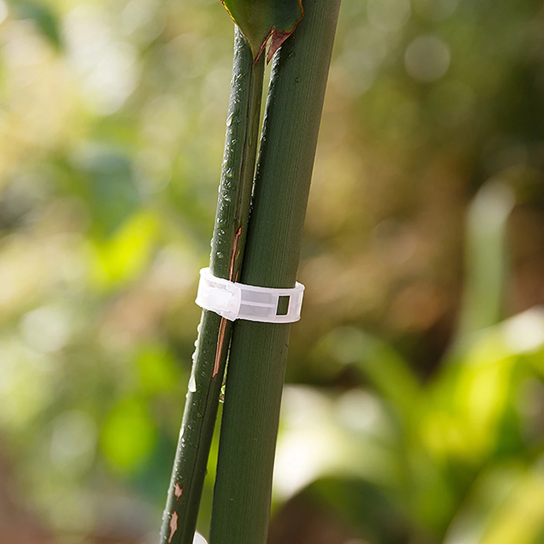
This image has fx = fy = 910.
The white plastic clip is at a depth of 8.6 in.
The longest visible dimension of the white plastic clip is 1.0 in.
